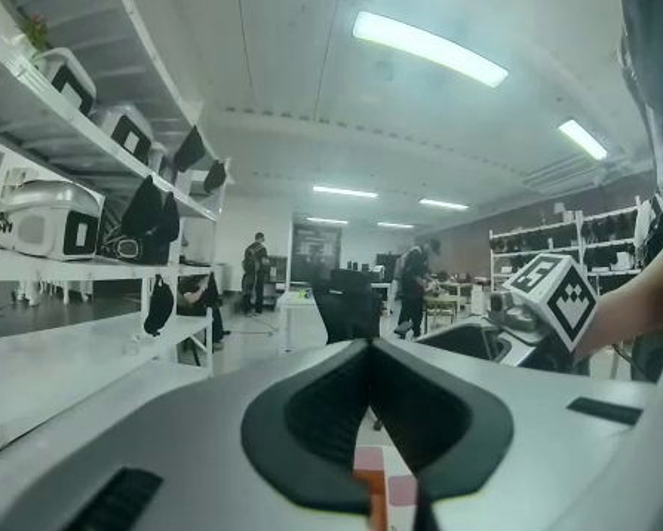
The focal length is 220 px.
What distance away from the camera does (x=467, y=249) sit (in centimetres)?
477.9

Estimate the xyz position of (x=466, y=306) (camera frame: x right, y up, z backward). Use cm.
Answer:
(339.5, -113.4, -511.8)

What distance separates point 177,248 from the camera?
1.915 m

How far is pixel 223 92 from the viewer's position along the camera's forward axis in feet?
6.359

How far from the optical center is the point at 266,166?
378.1 centimetres

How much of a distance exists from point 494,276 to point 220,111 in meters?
5.659

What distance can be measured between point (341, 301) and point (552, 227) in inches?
158.35

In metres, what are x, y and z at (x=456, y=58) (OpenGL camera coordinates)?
(0.814, 1.387, -0.977)

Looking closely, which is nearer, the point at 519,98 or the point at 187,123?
the point at 187,123

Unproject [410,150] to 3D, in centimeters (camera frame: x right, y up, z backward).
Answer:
(107.6, 159.3, -271.8)

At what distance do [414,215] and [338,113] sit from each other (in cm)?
324.1

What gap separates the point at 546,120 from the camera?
1.569 meters

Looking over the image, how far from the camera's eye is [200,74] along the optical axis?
1.593 metres

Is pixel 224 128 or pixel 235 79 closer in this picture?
pixel 235 79

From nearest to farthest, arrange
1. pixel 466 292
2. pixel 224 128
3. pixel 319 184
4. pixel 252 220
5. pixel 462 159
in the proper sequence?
pixel 224 128 → pixel 462 159 → pixel 319 184 → pixel 252 220 → pixel 466 292

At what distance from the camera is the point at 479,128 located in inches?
81.58

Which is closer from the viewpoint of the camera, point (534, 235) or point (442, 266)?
point (534, 235)

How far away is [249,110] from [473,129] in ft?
9.218

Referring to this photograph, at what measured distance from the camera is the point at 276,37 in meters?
1.268

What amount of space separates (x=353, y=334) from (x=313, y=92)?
7.594 feet

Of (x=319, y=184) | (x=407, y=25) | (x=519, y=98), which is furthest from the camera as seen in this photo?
(x=319, y=184)

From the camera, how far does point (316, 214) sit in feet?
15.370

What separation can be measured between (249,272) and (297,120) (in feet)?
10.045
